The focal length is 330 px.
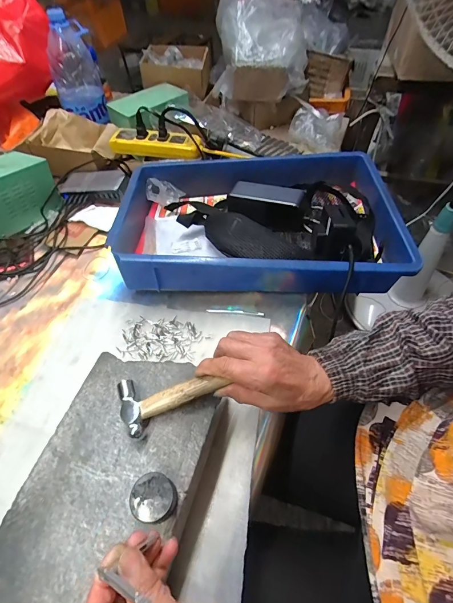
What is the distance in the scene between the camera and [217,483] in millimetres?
358

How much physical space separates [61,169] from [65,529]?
666 mm

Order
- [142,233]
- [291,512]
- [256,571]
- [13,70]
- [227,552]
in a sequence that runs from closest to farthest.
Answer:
1. [227,552]
2. [256,571]
3. [291,512]
4. [142,233]
5. [13,70]

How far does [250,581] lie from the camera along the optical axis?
369 millimetres

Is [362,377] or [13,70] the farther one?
[13,70]

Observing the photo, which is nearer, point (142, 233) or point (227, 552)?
point (227, 552)

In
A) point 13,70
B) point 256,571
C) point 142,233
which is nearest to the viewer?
point 256,571

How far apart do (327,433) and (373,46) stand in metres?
1.381

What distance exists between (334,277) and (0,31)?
81.7 centimetres

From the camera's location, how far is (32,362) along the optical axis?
1.496ft

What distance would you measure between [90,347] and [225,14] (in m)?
0.780

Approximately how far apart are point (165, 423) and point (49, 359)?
0.222m

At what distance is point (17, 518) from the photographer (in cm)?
29.6

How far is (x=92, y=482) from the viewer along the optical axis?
31.1 cm

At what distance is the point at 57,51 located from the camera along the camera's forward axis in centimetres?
68.4

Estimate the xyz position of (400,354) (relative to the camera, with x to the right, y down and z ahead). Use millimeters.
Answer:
(183, 55, 347)

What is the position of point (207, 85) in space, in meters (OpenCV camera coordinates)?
(-0.048, -0.543, 0.828)

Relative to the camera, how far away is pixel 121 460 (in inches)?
12.65

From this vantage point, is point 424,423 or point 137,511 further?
point 424,423

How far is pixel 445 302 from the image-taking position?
1.204ft

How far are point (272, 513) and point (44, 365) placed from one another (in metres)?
0.379

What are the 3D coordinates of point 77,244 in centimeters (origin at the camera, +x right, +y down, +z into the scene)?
(-26.7, -10.2, 59.0)

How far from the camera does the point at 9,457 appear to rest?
0.382 metres
